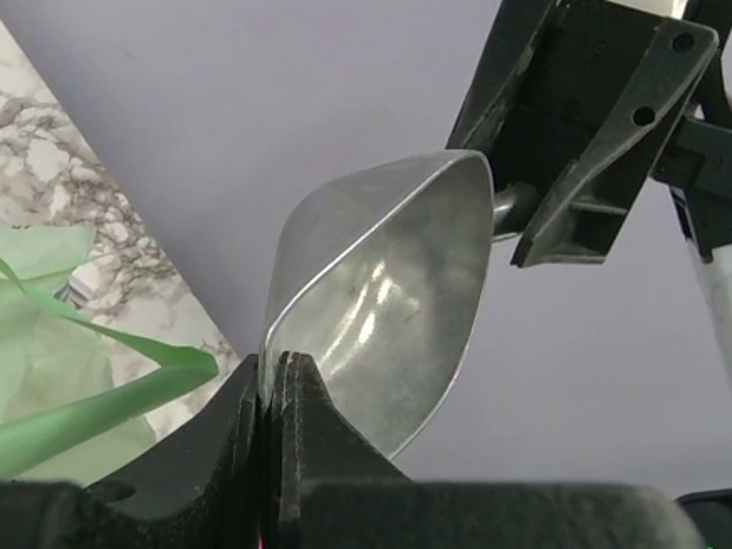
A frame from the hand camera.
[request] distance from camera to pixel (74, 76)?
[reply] 68.7 cm.
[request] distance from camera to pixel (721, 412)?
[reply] 69.7 cm.
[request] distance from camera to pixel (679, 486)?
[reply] 73.5 cm.
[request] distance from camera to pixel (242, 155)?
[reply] 68.9 cm.
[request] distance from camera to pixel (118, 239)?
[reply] 64.2 cm.
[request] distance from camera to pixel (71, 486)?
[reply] 3.2 cm.
